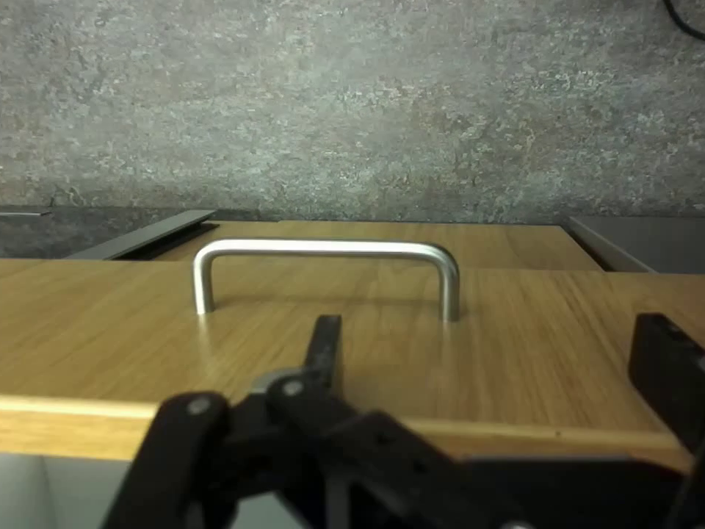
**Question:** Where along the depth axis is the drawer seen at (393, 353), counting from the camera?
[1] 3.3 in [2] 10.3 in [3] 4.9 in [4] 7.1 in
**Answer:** 4

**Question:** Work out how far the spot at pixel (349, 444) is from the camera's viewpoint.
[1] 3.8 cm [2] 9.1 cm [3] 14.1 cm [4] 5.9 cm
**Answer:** 2

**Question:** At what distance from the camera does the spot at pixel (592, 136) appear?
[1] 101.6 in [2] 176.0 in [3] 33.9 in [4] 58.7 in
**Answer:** 3

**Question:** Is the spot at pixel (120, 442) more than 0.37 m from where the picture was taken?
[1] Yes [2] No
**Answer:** 2

